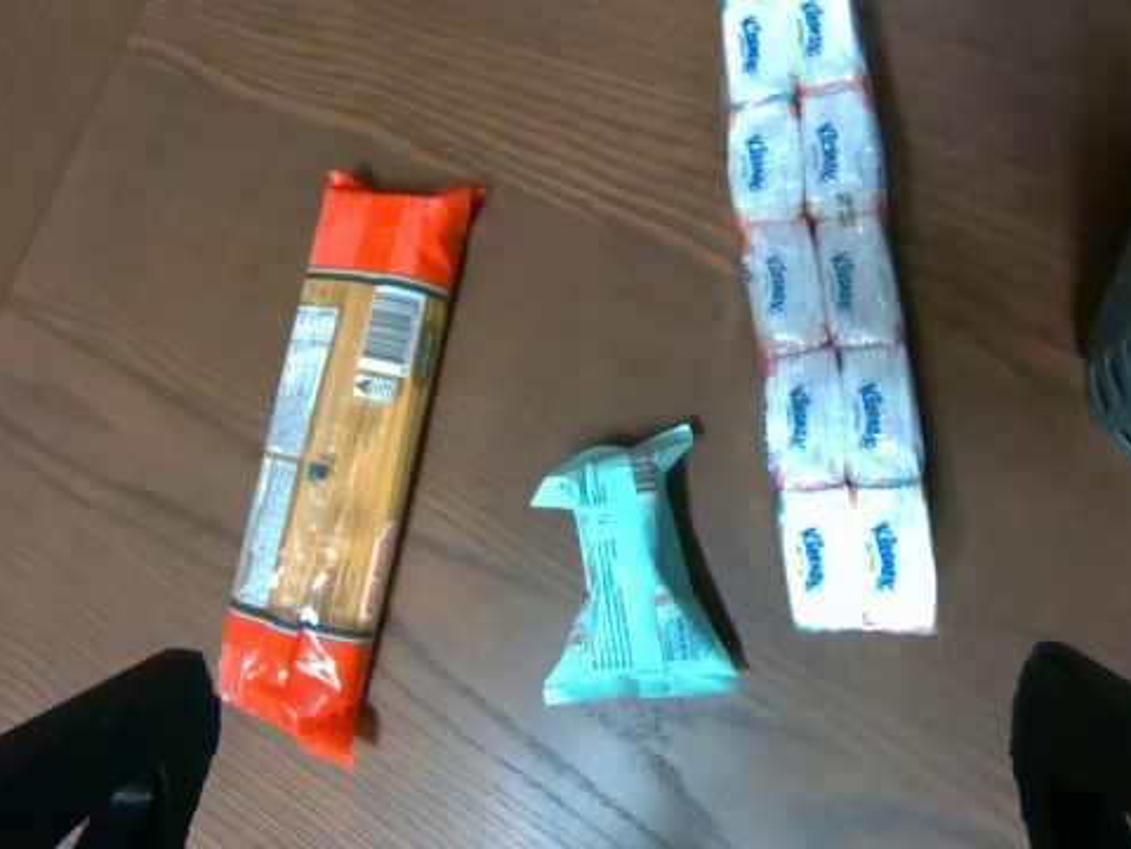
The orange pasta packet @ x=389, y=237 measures 79 mm across.
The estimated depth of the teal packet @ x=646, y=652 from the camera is 333 mm.
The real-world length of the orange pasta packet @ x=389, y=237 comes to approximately 275 mm.
